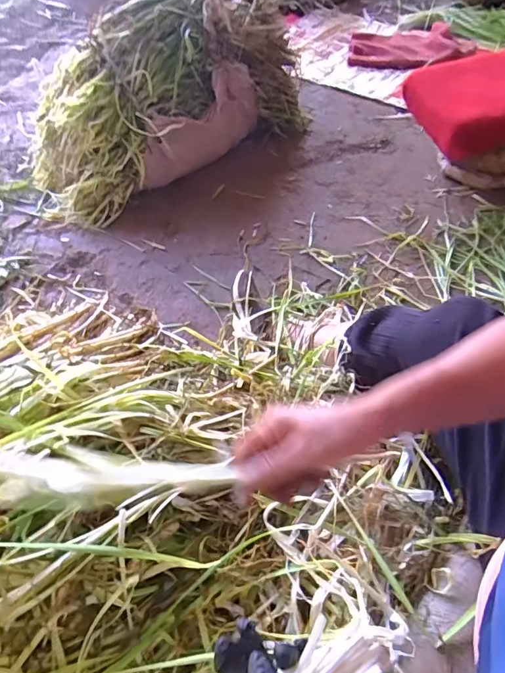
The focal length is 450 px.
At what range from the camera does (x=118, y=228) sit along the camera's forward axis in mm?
1280

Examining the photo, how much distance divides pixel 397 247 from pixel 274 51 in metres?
0.712

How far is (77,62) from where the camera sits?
1299 mm

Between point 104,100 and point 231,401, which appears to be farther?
point 104,100

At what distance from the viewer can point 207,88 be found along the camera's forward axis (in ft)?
4.289

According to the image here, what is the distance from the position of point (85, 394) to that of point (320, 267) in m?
0.664

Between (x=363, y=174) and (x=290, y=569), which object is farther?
(x=363, y=174)

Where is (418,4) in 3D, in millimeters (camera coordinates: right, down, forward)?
(734, -1418, 2087)

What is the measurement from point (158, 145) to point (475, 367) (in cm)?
109.8

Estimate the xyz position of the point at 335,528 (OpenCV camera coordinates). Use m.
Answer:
(0.104, 0.241, 0.522)

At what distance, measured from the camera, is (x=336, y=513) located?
0.541 m

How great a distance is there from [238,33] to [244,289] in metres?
0.791

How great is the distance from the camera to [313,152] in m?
1.431

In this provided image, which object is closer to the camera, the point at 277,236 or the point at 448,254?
the point at 448,254

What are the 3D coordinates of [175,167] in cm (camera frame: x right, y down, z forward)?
(-19.5, -43.7, 129.3)

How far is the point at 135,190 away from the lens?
131.1 cm

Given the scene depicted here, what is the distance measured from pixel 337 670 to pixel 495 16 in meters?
2.382

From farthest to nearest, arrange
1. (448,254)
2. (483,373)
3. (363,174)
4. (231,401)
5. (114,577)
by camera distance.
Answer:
(363,174) > (448,254) > (231,401) > (114,577) > (483,373)

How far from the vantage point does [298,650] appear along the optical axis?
307 mm

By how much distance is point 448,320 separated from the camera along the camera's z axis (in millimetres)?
565

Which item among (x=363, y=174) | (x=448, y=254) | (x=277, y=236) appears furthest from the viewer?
(x=363, y=174)

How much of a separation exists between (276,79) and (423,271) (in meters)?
0.763

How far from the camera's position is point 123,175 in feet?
4.250
